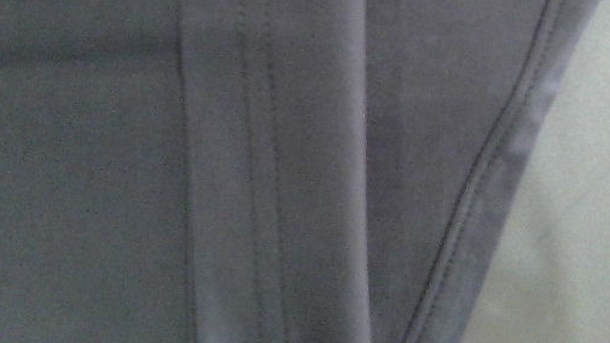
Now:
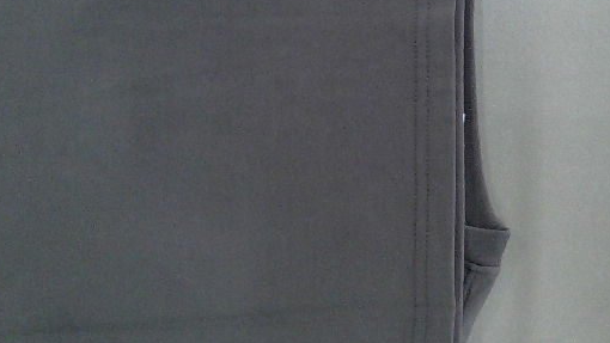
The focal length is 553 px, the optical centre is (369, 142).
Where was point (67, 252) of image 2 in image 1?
out of view
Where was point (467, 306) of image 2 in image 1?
[559, 28]
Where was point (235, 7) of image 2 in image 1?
out of view
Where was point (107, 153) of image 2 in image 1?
out of view
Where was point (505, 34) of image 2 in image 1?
out of view
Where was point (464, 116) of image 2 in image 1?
out of view
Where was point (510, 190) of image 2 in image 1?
out of view
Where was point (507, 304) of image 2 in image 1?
out of view
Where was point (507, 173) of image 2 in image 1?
out of view
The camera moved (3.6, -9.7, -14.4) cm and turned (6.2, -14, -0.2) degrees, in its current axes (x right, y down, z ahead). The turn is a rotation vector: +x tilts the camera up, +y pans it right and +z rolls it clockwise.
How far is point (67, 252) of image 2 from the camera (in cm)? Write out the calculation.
Match in image 1: out of view, so can't triangulate
Estimated depth ~ 29.7 cm
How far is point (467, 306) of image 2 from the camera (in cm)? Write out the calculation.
Match in image 1: (559, 28)
Lens distortion: small
Corrected for the turn = (559, 28) rotated by (-6.2, 14, 0.2) degrees = (723, 80)
Disparity in x = 723 - 467 = 256 px
Pixels from centre = 723 - 369 = 354 px
Depth = (focal length * move right - pixels from centre * move ahead) / disparity = (553 * 3.6 - 354 * (-14.4)) / 256 = (1990.8 - (-5097.6)) / 256 = 7088.4 / 256 = 27.7 cm
